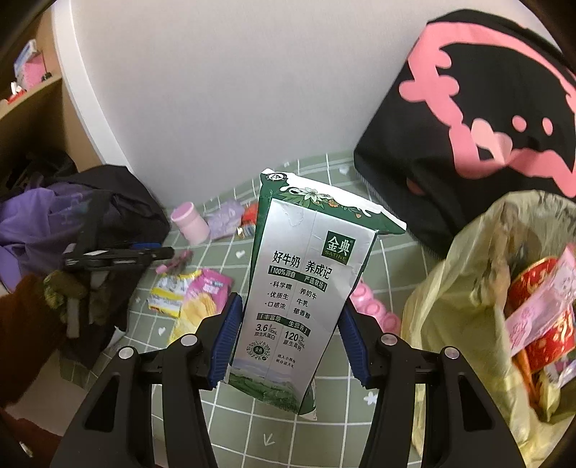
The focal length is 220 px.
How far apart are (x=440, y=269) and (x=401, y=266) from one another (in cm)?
9.2

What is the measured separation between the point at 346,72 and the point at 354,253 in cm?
27.8

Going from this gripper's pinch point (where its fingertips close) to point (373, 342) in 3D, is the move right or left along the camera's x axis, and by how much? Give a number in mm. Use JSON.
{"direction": "right", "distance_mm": 32}

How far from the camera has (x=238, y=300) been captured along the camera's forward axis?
10.8 cm

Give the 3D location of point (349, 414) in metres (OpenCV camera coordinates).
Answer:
(0.058, 0.163, 0.155)

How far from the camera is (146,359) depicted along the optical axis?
0.066 metres

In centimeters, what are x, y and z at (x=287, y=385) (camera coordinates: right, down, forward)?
(0.0, 8.1, 10.6)

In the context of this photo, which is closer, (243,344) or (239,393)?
(243,344)

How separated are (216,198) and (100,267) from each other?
0.291 metres

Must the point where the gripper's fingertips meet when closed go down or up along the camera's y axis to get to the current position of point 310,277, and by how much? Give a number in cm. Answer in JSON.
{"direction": "up", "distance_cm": 2.0}

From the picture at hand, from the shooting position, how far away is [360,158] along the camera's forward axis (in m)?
0.250

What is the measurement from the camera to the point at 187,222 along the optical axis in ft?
1.182

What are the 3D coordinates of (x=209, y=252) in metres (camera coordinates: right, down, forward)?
(-0.134, 0.020, 0.366)

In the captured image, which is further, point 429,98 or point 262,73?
point 262,73

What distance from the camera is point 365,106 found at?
0.865 feet

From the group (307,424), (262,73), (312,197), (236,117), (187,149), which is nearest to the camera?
(312,197)

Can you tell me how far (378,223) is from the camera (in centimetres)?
9.4

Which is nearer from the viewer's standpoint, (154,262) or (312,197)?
(312,197)

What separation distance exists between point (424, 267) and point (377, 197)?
10.2 cm

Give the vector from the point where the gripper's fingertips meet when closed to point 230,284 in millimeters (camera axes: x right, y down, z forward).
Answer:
(-79, 23, 162)

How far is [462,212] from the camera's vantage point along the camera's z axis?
0.644 ft

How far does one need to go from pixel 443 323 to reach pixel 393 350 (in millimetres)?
101

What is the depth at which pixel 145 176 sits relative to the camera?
1.421 ft

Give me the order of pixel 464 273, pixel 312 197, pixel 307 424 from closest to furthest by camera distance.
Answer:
pixel 312 197, pixel 464 273, pixel 307 424

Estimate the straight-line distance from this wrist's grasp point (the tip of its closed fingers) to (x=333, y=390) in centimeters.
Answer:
12.7

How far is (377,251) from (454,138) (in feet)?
0.531

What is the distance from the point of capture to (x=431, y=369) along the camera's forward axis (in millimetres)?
60
